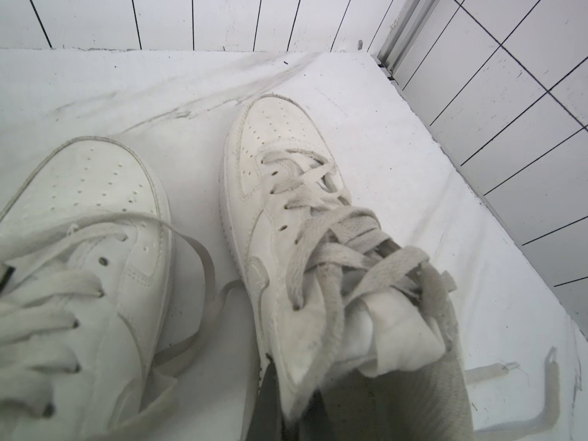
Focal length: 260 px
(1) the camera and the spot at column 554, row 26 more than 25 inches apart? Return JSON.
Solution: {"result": false}
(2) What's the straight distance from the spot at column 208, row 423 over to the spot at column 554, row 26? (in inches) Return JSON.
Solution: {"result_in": 19}
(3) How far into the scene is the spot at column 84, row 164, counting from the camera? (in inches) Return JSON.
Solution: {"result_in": 6}
